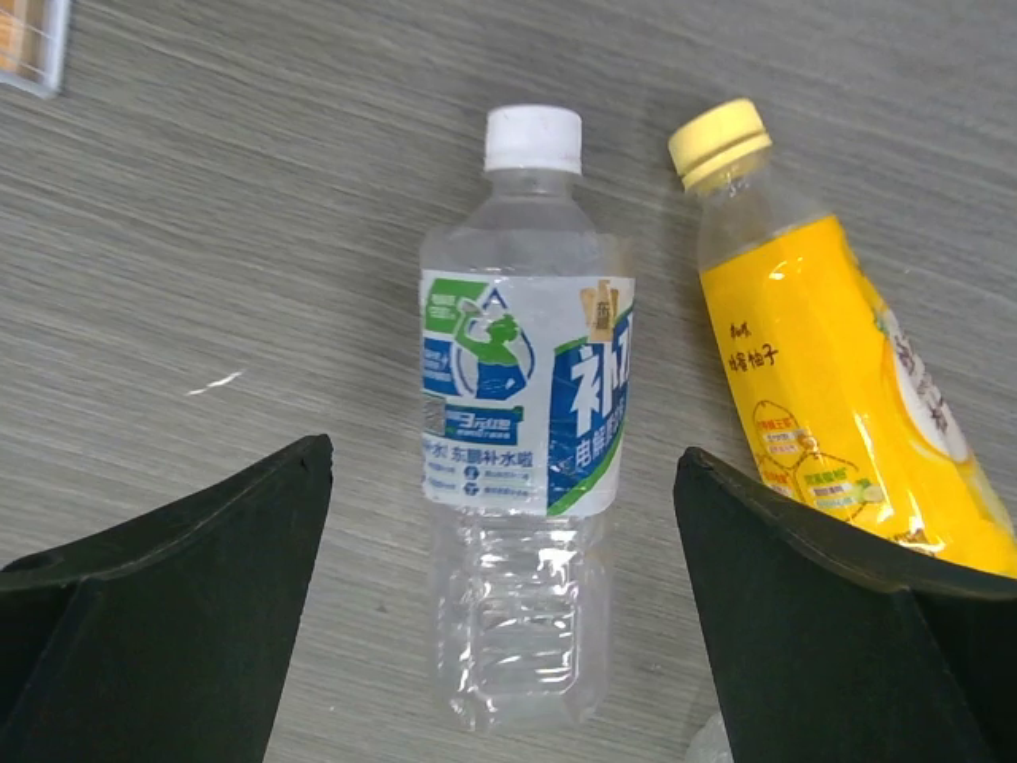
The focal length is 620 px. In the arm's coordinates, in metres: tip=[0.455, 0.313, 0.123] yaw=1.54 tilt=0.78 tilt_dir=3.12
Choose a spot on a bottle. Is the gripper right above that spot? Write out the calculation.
Bottle: pixel (525, 290)
Spot straight below the gripper: (501, 434)
Offset right in the image ≈ 0.007 m
Offset up in the image ≈ 0.040 m
Image right, in the arm's axes = (cos(yaw), sin(yaw)) = (cos(1.54), sin(1.54)) = (0.031, 1.000)
Image up, in the arm's axes = (-sin(yaw), cos(yaw)) = (-1.000, 0.031)
Move = offset right × image right + offset up × image up = 0.007 × (0.031, 1.000) + 0.040 × (-1.000, 0.031) = (-0.040, 0.008) m
Goal = tip + move = (0.455, 0.313) + (-0.040, 0.008) = (0.415, 0.321) m
Length of the move = √((-0.040)² + 0.008²) = 0.041 m
Lined up (within 0.02 m)? 0.041 ≥ 0.02, so no
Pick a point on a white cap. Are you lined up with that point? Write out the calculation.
White cap: pixel (528, 135)
Spot straight below the gripper: (501, 434)
Offset right in the image ≈ 0.007 m
Offset up in the image ≈ 0.087 m
Image right, in the arm's axes = (cos(yaw), sin(yaw)) = (cos(1.54), sin(1.54)) = (0.031, 1.000)
Image up, in the arm's axes = (-sin(yaw), cos(yaw)) = (-1.000, 0.031)
Move = offset right × image right + offset up × image up = 0.007 × (0.031, 1.000) + 0.087 × (-1.000, 0.031) = (-0.087, 0.010) m
Goal = tip + move = (0.455, 0.313) + (-0.087, 0.010) = (0.368, 0.323) m
Length of the move = √((-0.087)² + 0.010²) = 0.088 m
Lined up (within 0.02 m)? 0.088 ≥ 0.02, so no
